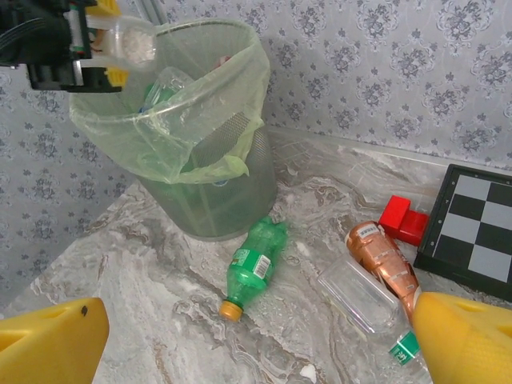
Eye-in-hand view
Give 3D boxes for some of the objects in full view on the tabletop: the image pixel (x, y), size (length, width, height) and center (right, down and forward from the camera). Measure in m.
- green plastic bottle: [252, 266], [0.161, 0.053, 0.062], [0.001, 0.115, 0.464] m

